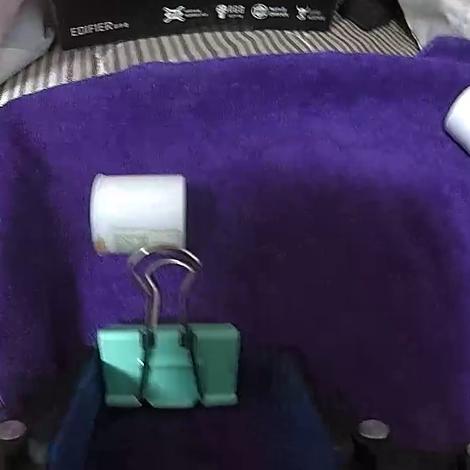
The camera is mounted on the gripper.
Input: In the real world, how wide is the small white cylinder at pixel (132, 210) in centimetres? Format: JSON
Output: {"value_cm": 3}
Input: distance from camera to the purple towel at pixel (348, 236) in centimetres? Format: JSON
Output: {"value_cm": 15}
Input: I want to know how far the purple towel at pixel (348, 236) is from the teal binder clip at pixel (178, 365). (in centimetres) Format: JSON
Output: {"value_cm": 9}
Input: Compute the depth of the small white cylinder at pixel (132, 210) in camera coordinates. (in centimetres) Format: JSON
Output: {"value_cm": 13}
Input: Report the depth value at the teal binder clip at pixel (178, 365). (in centimetres) Format: JSON
Output: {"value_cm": 11}
